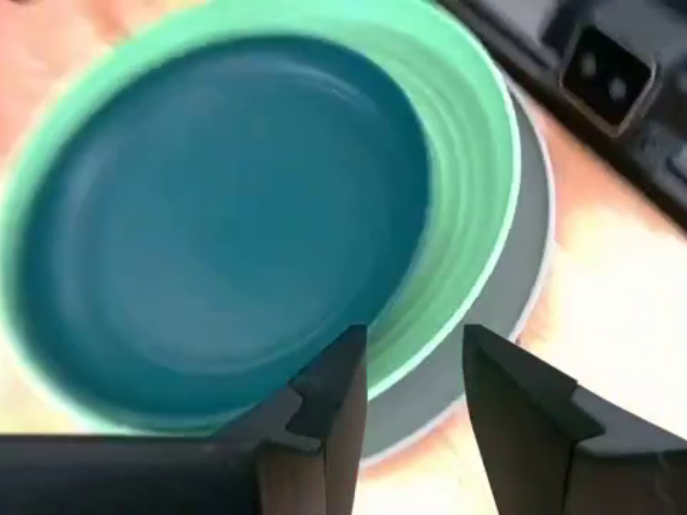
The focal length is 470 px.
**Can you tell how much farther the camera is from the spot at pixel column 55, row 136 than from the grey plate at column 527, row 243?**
5.4 cm

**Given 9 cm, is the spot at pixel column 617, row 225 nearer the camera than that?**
no

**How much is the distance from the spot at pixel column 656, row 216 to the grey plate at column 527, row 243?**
7.4 cm

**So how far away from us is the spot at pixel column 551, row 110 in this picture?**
24.1 cm

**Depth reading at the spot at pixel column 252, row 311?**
21.3 cm

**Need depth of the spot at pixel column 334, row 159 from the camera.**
22.9 cm

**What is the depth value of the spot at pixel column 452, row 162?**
21.0 cm

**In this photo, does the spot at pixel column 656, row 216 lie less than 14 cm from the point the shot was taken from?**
no

